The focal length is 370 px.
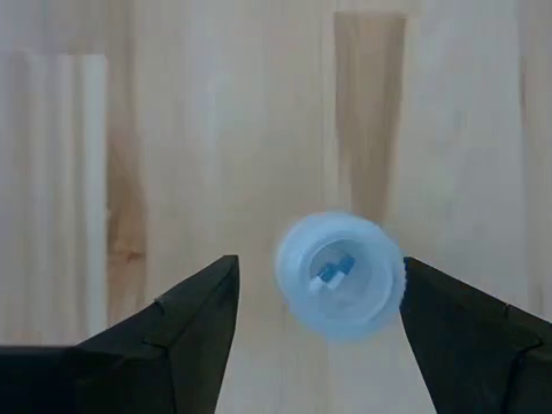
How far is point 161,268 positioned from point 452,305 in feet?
0.367

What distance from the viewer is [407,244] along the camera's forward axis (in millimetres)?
155

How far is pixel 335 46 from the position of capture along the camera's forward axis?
158mm

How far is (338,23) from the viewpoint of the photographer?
0.520ft

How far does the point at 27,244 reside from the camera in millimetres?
150

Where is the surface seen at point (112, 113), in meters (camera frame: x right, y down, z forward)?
(-0.066, -0.038, 0.153)

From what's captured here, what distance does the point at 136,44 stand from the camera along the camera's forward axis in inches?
6.11

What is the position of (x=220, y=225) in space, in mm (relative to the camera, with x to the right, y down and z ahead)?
(-22, 8, 153)

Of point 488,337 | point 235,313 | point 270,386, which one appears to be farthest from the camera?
point 270,386

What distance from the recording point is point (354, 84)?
15.7 centimetres

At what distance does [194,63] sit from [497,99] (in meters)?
0.131

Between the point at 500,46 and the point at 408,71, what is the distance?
0.145 feet

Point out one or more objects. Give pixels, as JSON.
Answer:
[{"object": "upright blue medicine bottle", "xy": [340, 274]}]

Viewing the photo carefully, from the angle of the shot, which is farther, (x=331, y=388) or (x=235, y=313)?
(x=331, y=388)

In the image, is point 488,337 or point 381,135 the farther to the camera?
point 381,135

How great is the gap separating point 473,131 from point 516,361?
12.4cm

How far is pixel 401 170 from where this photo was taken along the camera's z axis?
0.156 m

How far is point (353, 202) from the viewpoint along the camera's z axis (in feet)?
0.508
